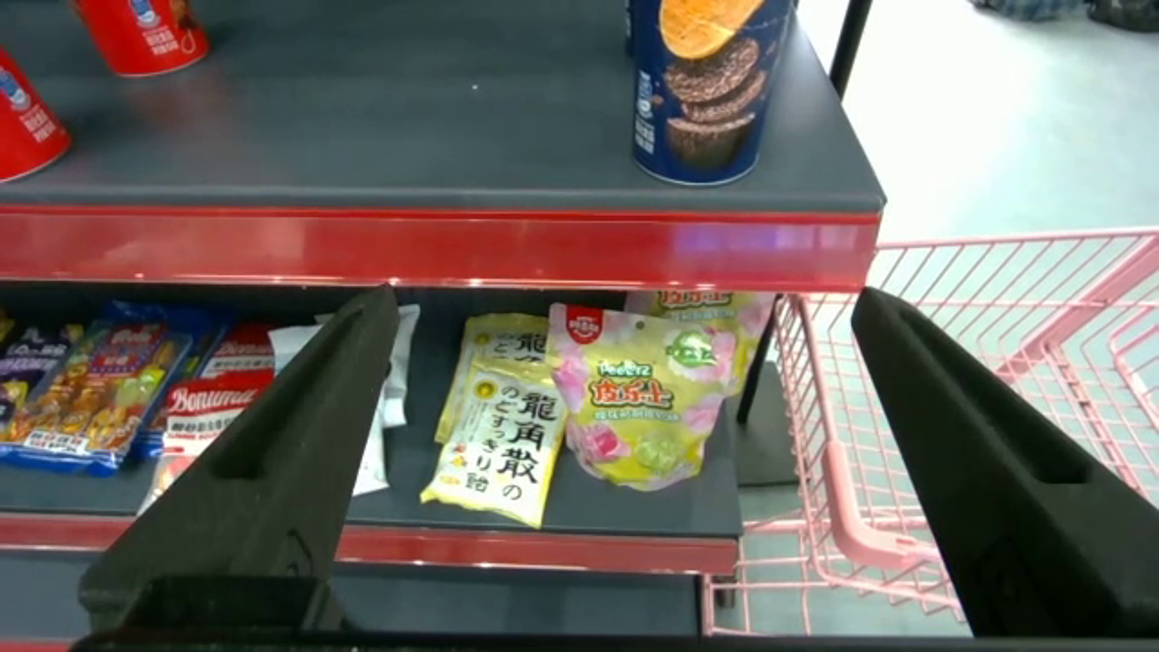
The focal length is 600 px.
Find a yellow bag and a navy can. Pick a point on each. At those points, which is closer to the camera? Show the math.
Yellow bag: at (507, 417), depth ≈ 66.2 cm
Navy can: at (705, 82), depth ≈ 25.5 cm
Comparison: 25.5 < 66.2
Closer to the camera: navy can
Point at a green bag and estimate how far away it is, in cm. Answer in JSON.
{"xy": [645, 392], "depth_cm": 54.8}
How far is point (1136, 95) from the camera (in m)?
2.27
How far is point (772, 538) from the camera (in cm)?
107.4
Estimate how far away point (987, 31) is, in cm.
259.0
